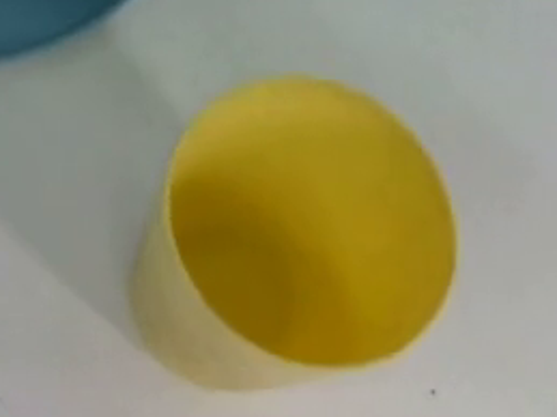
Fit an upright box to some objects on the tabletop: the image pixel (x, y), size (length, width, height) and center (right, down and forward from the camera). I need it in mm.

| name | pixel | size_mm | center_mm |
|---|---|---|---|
| yellow cup | [302, 231] | [76, 72, 86] | [-7, 15, 367] |

